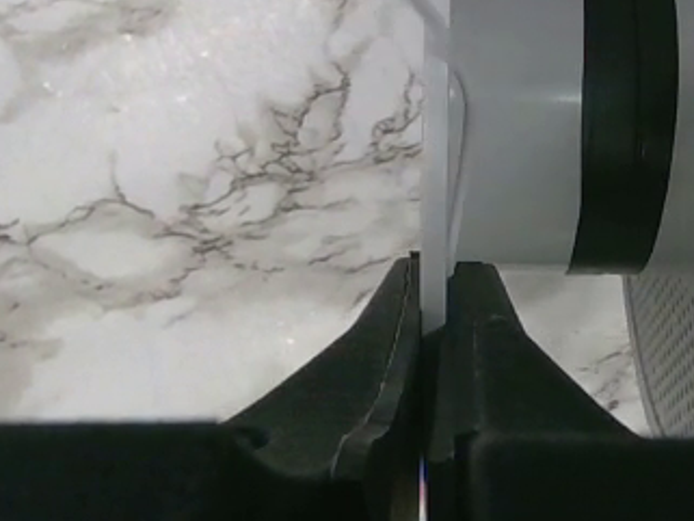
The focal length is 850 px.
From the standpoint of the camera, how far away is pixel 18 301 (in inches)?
13.66

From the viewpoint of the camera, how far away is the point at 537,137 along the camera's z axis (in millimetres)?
164

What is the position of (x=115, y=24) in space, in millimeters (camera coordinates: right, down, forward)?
(-82, -85, 312)

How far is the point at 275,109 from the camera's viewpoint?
1.024ft

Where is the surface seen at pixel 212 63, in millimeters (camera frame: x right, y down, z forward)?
(-48, -71, 311)

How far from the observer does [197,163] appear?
1.056 feet

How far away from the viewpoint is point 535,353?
10.0cm

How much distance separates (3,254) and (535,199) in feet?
0.785

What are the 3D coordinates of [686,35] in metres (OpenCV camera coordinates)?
(0.067, -0.044, 0.156)

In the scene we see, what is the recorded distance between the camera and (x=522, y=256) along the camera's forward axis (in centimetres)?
18.3

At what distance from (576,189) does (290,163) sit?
164 mm

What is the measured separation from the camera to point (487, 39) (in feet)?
0.530

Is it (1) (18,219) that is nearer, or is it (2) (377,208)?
(2) (377,208)

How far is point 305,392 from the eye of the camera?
0.092 meters

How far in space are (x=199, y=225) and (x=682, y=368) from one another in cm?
19.7

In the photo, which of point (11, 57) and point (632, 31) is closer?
point (632, 31)

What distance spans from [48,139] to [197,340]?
9.2 cm

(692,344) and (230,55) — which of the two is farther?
(230,55)

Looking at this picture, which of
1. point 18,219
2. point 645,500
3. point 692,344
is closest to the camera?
point 645,500

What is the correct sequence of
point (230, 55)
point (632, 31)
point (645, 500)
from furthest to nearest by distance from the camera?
point (230, 55) → point (632, 31) → point (645, 500)

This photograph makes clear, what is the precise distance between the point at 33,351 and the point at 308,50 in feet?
0.520

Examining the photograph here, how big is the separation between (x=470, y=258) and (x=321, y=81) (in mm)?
146

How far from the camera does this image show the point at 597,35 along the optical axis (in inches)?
6.30
